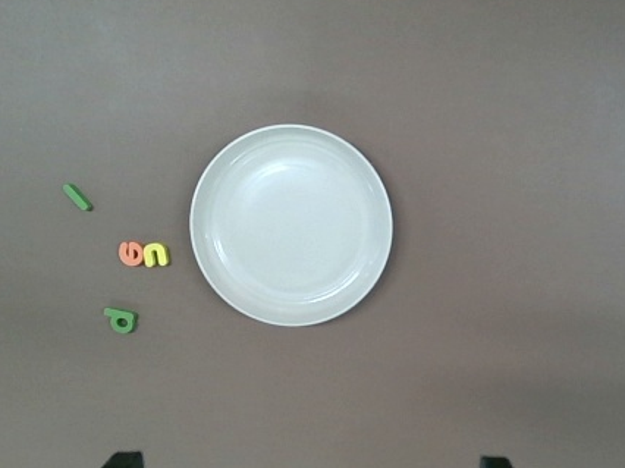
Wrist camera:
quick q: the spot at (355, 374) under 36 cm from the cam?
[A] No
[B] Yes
A
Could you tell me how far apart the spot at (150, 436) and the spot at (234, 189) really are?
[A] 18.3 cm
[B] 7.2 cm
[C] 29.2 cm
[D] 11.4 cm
C
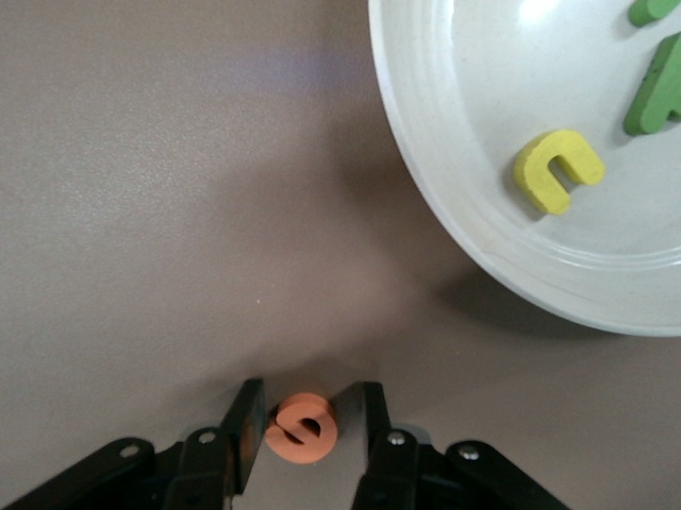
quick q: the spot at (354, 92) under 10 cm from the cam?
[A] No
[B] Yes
A
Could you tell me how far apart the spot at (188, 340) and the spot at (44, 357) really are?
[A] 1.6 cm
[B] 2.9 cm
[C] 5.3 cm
C
